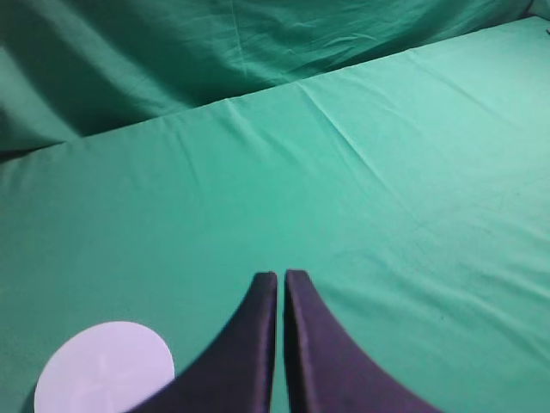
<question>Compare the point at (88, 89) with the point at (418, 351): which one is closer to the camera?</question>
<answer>The point at (418, 351).</answer>
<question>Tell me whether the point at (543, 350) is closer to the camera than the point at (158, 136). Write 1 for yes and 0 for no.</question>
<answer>1</answer>
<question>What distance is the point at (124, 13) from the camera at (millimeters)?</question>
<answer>595 millimetres.</answer>
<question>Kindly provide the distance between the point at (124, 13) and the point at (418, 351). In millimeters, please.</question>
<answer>561 millimetres.</answer>
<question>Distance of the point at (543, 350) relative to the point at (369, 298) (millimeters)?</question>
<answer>157 millimetres.</answer>
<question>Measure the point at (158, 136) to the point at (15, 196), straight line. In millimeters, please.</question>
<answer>208 millimetres.</answer>
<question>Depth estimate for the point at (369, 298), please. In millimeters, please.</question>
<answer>431 millimetres.</answer>
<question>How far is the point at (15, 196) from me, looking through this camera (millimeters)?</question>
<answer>578 millimetres.</answer>
